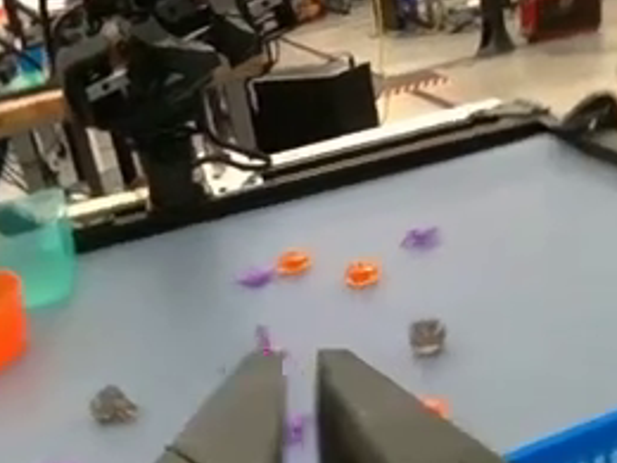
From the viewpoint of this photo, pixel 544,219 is 58.1 cm away.
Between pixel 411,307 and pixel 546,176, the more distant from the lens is pixel 546,176.
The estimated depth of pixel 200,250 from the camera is 65.4 cm.
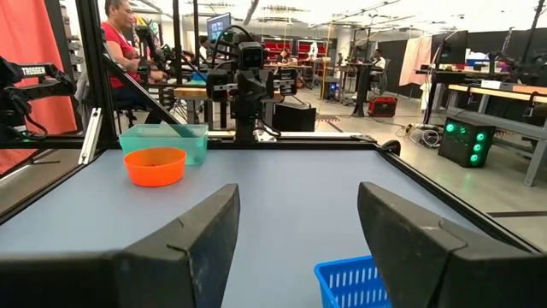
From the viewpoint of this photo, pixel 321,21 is 411.6 cm away.
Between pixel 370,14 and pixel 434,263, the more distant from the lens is pixel 370,14.
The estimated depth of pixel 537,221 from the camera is 188.3 cm.
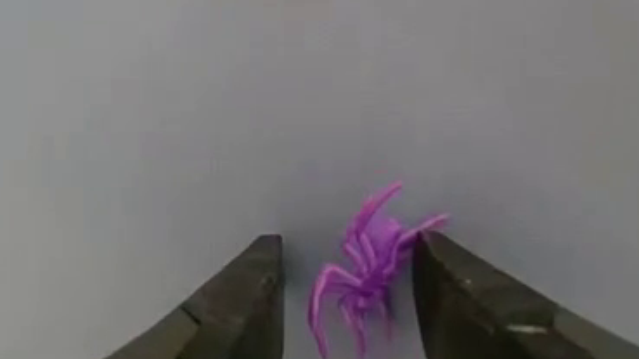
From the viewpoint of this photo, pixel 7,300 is 10.8 cm away.
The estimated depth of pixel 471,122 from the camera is 10.4 cm.
